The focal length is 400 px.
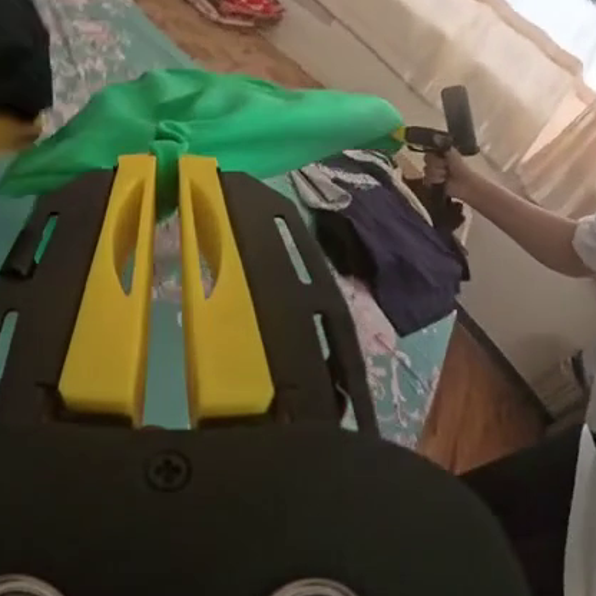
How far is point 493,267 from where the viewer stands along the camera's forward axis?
2.199m

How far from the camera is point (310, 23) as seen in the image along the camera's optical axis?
1.727 metres

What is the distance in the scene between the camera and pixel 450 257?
1.281 meters

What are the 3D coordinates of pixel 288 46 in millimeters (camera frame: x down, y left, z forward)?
(-1243, -11, 1792)

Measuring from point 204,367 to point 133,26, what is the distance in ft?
4.361

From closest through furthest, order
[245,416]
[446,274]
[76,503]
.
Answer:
[76,503] < [245,416] < [446,274]

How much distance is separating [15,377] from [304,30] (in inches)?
84.48

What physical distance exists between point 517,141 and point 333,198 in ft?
4.179

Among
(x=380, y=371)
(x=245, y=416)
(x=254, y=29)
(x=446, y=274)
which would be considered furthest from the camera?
(x=254, y=29)

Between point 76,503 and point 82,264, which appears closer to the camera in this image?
point 76,503

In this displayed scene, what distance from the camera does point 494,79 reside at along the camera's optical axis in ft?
5.347

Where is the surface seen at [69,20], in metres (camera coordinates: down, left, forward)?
(-0.730, 0.597, 0.782)

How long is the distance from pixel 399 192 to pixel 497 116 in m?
0.857

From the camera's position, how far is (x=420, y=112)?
177.0 centimetres

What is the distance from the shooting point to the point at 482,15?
151.8cm

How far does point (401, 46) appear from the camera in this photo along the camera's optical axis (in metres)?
1.673

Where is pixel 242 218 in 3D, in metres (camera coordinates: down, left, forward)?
(-0.019, 0.013, 0.098)

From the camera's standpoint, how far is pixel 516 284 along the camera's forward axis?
7.246 feet

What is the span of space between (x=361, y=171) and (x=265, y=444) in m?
1.313

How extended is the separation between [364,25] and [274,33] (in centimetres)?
47.5

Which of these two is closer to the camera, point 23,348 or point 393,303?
point 23,348

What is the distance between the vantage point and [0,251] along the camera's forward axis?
0.421 metres
